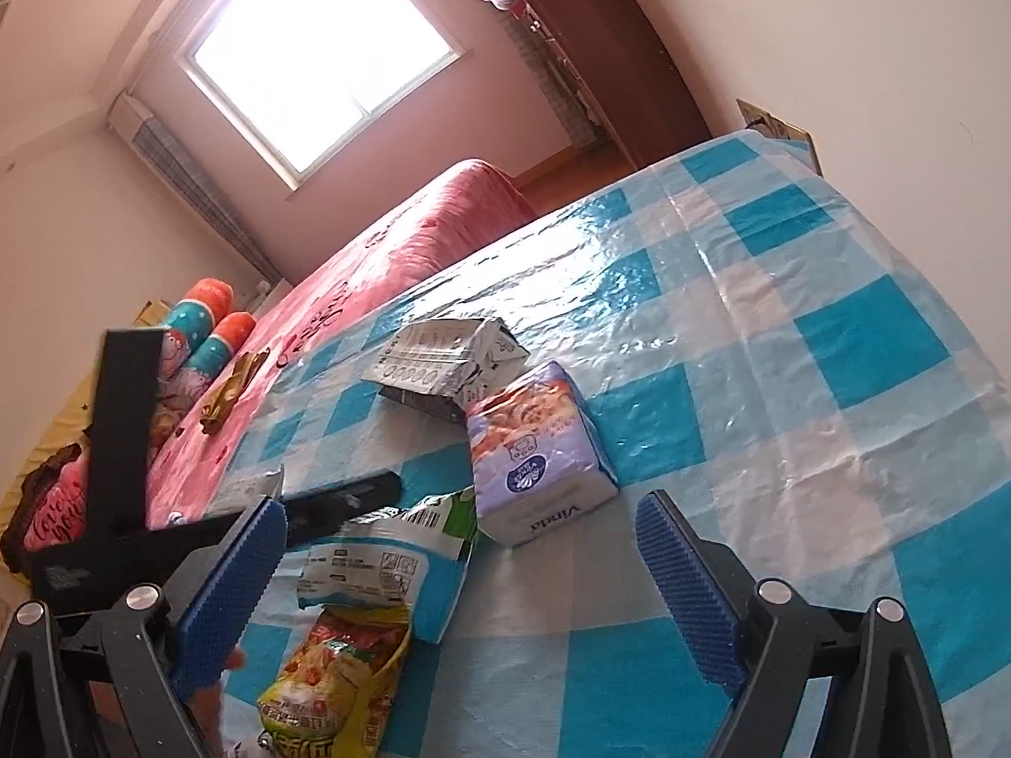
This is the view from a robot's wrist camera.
How wide is the purple tissue pack where the fingers would close on it? (Unit: centimeters) Tell me briefly.
Answer:
Roughly 5.3 cm.
what depth is the purple tissue pack at
(Unit: centimeters) Tell me briefly.
Answer:
About 17.7 cm.
At what distance from the camera does the yellow snack bag appear? (Unit: centimeters) Tell me briefly.
Answer:
Somewhere near 14.3 cm.
what's the real distance the yellow snack bag at pixel (334,686) to the purple tissue pack at pixel (535,453)
(Unit: centimeters) Tell me briefly.
Answer:
That's roughly 12.4 cm.
